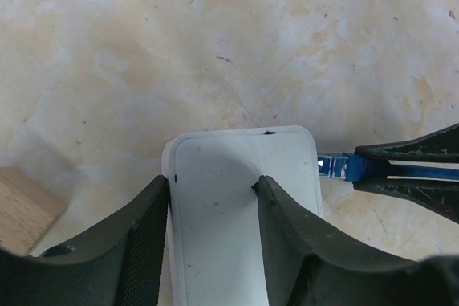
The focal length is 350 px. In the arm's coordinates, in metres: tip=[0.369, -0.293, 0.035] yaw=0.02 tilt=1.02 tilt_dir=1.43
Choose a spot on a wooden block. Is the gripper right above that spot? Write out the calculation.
Wooden block: at (4, 212)
Spot straight below the gripper: (214, 184)
Gap right in the picture ≈ -0.077 m
Gap up in the picture ≈ -0.009 m
Picture right, in the arm's axes = (cos(yaw), sin(yaw)) = (cos(0.02), sin(0.02)) = (1.000, 0.020)
Picture up, in the arm's axes = (-sin(yaw), cos(yaw)) = (-0.020, 1.000)
Move = gap right × picture right + gap up × picture up = -0.077 × (1.000, 0.020) + (-0.009) × (-0.020, 1.000) = (-0.077, -0.011) m
Goal = tip + move = (0.369, -0.293) + (-0.077, -0.011) = (0.292, -0.304) m
Length of the move = √((-0.077)² + (-0.011)²) = 0.078 m
Lined up (within 0.02 m)? 0.078 ≥ 0.02, so no
